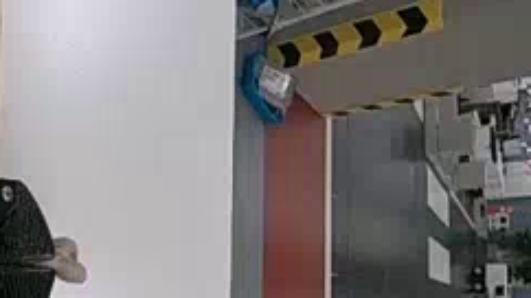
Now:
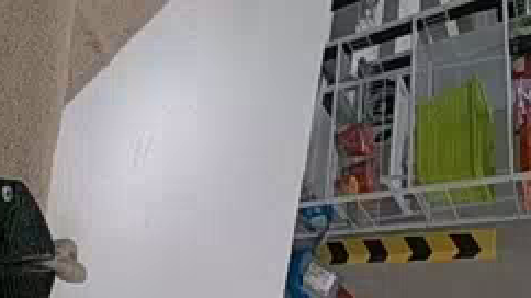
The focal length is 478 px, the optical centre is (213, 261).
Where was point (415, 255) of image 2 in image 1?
[365, 40]
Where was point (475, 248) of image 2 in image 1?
[422, 21]
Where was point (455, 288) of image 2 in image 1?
[406, 74]
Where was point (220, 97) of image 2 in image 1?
out of view
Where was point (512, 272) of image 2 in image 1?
[459, 44]
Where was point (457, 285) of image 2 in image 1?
[408, 70]
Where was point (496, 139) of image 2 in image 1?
out of view
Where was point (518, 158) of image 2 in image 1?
out of view
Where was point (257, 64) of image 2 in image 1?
out of view
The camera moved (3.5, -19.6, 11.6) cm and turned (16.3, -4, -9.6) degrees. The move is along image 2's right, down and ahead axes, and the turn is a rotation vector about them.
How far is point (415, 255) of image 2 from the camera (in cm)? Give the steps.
Match in image 1: (365, 40)
Lens distortion: small
Corrected for the turn = (365, 40) rotated by (-16.3, 4, 9.6) degrees = (412, 214)
Shift in y = 214 - 255 = -41 px
Pixels from centre = 214 - 261 = -47 px
Depth = (focal length · move down - pixels from centre · move ahead) / shift = (478 · (-19.6) - (-47) · 11.6) / (-41) = (-9368.8 - (-545.2)) / (-41) = -8823.6 / (-41) = 215.2 cm
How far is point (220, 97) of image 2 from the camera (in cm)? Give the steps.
Match in image 1: out of view, so can't triangulate
Depth ≈ 40.5 cm
